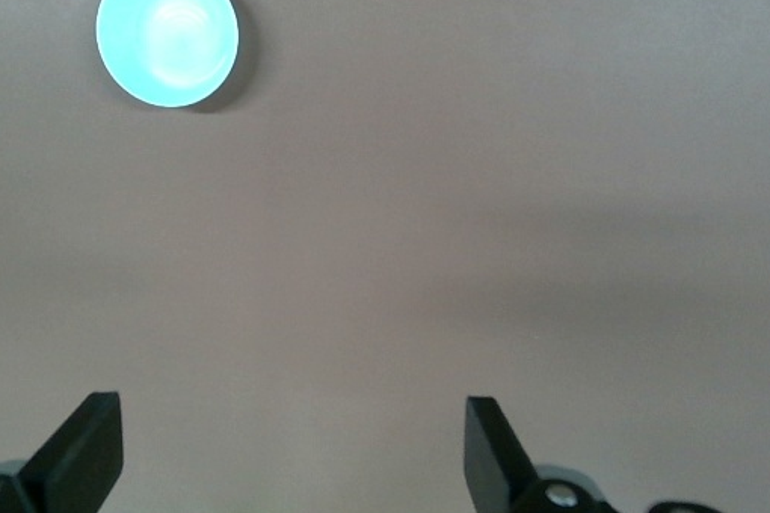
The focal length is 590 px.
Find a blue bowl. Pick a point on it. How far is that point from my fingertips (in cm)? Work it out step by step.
Where the fingertips would meet: pixel (299, 409), depth ~ 16.4 cm
Blue bowl: pixel (168, 32), depth ~ 51.6 cm
Ahead = object depth - fingertip depth = 51.6 - 16.4 = 35.2 cm
Right of the fingertips ~ -13.9 cm
Down from the fingertips ~ -20.6 cm
Straight-line distance = sqrt(ahead**2 + right**2 + down**2) = sqrt(35.2**2 + (-13.9)**2 + (-20.6)**2) = 43.1 cm
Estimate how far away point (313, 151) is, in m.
0.54
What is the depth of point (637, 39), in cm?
50.8
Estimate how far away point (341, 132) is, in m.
0.54
